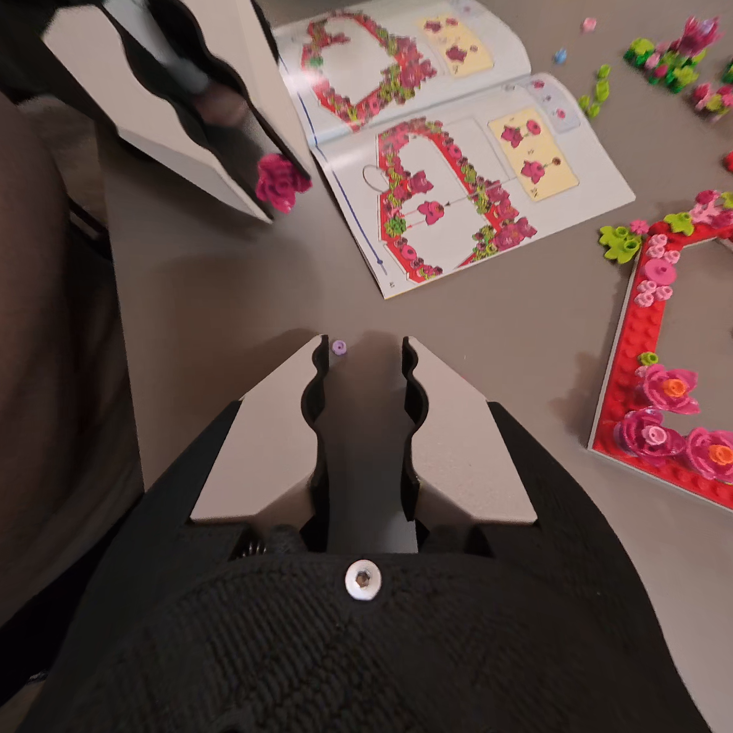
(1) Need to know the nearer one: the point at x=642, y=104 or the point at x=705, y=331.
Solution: the point at x=705, y=331
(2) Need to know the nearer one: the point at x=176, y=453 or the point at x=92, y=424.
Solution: the point at x=176, y=453
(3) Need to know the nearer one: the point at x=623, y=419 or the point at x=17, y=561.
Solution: the point at x=623, y=419
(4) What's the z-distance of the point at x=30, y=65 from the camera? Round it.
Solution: 0.12 m
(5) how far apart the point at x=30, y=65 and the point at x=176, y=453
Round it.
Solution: 0.17 m
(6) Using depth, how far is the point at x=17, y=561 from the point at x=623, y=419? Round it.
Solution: 0.31 m
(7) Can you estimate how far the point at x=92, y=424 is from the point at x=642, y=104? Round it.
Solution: 0.42 m
